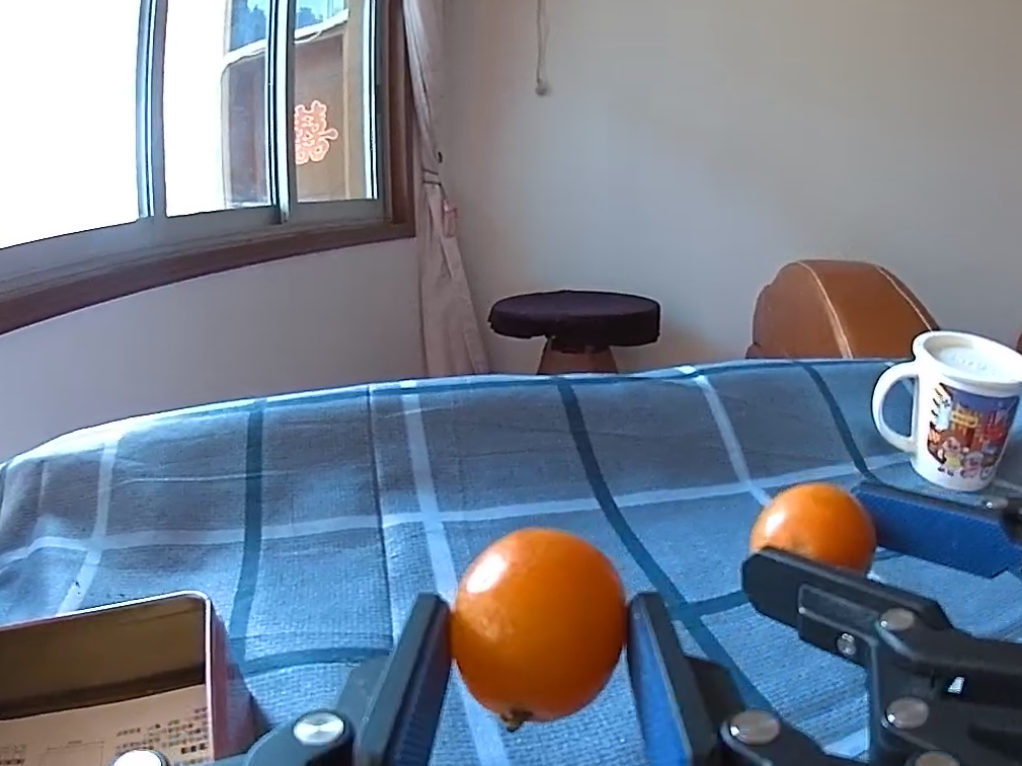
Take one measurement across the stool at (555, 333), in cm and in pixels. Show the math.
Real size ≈ 57.0 cm
Edge pixels: (493, 333), (659, 333)
Size in the image = 659 - 493 = 166 px
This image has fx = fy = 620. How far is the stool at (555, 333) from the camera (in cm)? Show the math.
Distance from the camera = focal length · real size / size in the image = 620 · 57.0 / 166 = 212.9 cm
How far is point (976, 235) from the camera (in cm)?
196.4
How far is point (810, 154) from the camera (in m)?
2.057
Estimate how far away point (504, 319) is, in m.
2.081
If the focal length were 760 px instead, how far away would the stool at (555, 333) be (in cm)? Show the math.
Distance from the camera = focal length · real size / size in the image = 760 · 57.0 / 166 = 261.0 cm
